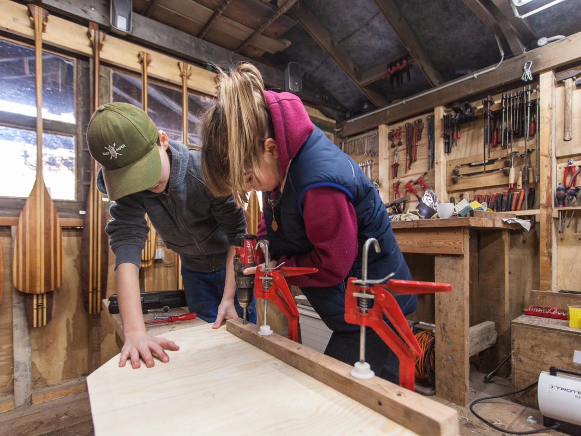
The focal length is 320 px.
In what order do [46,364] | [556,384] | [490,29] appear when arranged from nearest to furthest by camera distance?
[556,384] < [46,364] < [490,29]

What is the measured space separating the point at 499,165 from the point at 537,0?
109 cm

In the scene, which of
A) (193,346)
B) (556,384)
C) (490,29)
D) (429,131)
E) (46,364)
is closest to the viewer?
(193,346)

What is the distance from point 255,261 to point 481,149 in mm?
2408

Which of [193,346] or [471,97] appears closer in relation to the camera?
[193,346]

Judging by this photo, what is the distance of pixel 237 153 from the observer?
0.86m

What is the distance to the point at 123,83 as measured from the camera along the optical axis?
8.17 feet

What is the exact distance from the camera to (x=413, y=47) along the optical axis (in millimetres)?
2670

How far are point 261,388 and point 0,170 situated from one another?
233 cm

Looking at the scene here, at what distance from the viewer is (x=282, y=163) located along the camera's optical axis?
2.83 feet

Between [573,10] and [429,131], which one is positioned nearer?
[573,10]

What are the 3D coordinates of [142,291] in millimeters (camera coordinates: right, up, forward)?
(-1154, -569, 2412)

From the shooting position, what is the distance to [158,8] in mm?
2490

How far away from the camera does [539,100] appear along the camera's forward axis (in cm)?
228

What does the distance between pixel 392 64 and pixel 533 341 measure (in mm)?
2446

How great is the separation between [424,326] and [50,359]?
2541 millimetres

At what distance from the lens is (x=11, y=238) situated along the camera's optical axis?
1940mm

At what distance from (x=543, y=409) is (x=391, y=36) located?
285 cm

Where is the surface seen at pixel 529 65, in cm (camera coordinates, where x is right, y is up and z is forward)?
(171, 110, 233)

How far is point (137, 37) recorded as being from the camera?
8.11 ft

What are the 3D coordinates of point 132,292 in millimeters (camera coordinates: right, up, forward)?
(-525, -246, 1024)

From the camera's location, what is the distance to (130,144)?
0.96m

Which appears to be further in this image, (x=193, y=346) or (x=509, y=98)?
(x=509, y=98)
